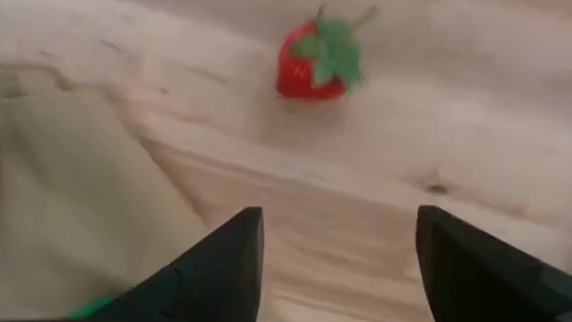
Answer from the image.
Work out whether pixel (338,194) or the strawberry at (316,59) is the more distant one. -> pixel (338,194)
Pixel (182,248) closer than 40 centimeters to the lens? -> yep
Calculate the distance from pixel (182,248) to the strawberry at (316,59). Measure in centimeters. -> 10.5 centimeters
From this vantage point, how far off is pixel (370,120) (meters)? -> 0.204 meters
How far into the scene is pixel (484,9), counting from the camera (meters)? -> 0.187 meters
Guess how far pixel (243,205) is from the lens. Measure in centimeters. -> 22.1 centimeters
